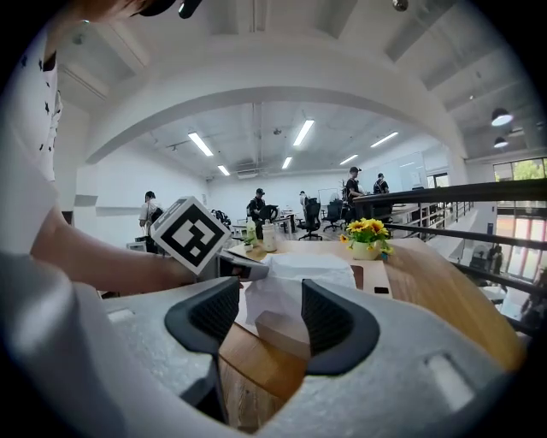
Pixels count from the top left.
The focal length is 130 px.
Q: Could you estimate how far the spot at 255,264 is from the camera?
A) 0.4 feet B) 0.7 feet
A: B) 0.7 feet
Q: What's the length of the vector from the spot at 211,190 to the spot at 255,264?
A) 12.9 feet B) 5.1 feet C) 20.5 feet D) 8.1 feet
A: C) 20.5 feet
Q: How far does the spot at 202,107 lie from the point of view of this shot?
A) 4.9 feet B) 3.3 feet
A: B) 3.3 feet
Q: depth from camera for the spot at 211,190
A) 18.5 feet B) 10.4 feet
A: A) 18.5 feet
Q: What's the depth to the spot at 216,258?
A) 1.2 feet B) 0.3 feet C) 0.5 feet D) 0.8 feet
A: C) 0.5 feet
